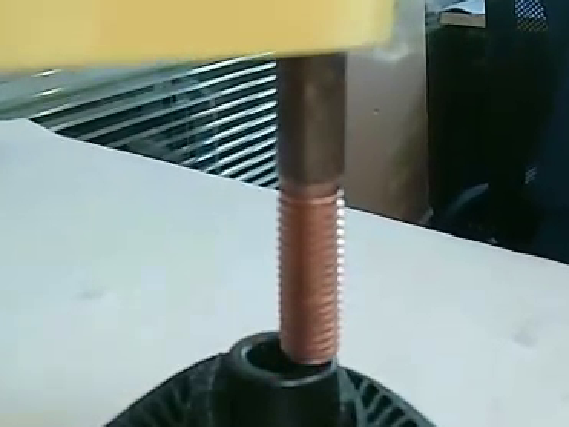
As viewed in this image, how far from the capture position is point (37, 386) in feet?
1.181

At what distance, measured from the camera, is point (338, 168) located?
0.118 m

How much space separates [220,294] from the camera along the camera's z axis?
44.2cm

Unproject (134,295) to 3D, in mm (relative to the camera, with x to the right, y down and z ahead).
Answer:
(-96, 52, 441)

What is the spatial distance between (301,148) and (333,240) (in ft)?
0.054

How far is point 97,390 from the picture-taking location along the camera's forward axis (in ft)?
1.168

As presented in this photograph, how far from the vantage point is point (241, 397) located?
0.119 m

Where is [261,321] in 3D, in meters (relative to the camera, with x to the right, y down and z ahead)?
(-0.014, 0.065, 0.413)

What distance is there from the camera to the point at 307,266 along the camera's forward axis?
0.115 m

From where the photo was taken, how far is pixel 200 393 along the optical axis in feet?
0.389

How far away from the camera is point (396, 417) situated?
0.114 metres

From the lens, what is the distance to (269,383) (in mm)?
116

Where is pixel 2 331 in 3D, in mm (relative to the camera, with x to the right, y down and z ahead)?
(-165, 69, 406)
